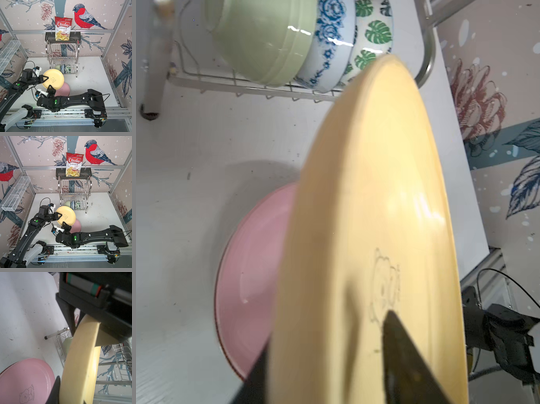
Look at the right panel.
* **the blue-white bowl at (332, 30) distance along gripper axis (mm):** 213
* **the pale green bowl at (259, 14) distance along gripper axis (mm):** 177
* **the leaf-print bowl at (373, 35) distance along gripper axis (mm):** 250
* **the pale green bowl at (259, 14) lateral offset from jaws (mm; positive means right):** -57
